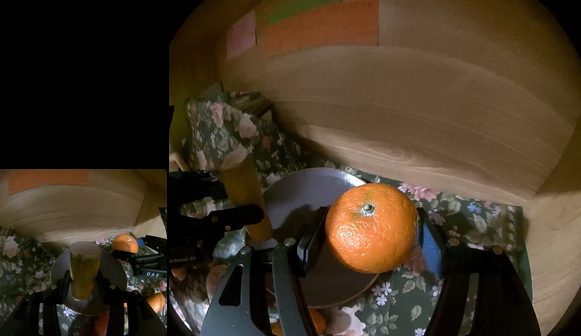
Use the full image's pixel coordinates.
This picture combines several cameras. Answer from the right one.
**I wonder if the spot at (399, 198) is further away from the camera than the wooden back wall at pixel (426, 103).**
no

**Compared to the spot at (259, 233), how much farther from the lens is the spot at (482, 201) in mm? Reply in plain English.**
The spot at (482, 201) is farther by 86 mm.

**Compare the depth of the spot at (322, 229) and the spot at (365, 286); which is closer to the camera? Reply in plain English.**
The nearer one is the spot at (322, 229).

**I need to know if the spot at (351, 121) is closer than 600 mm to the camera.**
yes

